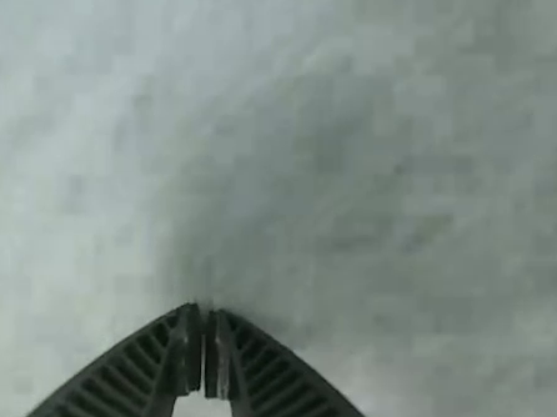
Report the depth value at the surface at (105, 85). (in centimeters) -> I'd say 12.9 cm.
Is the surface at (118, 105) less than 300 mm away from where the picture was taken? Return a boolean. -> true
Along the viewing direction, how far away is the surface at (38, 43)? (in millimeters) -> 129 mm or so.
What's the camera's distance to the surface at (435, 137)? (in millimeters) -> It's about 123 mm away.
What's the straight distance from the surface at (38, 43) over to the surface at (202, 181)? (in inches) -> 2.0 in or so.
